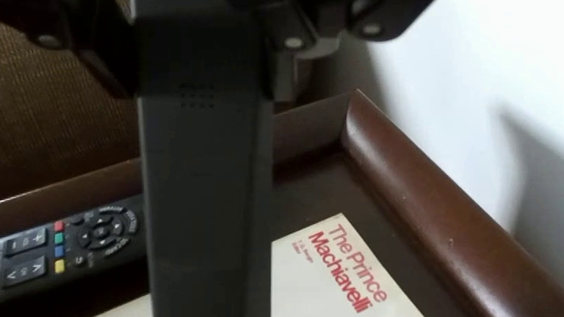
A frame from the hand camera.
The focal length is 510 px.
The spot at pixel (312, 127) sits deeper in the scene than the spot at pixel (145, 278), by 6 centimeters.
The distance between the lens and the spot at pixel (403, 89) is 51 centimeters.
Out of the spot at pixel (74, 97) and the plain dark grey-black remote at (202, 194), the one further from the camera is the spot at pixel (74, 97).
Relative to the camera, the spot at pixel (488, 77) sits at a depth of 41 centimeters.
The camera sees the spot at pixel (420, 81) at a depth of 48 centimeters.
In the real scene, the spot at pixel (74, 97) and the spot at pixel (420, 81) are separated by 33 centimeters, point to point.
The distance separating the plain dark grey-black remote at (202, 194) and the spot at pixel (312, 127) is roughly 20 centimeters.
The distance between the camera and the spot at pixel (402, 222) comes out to 31 centimeters.
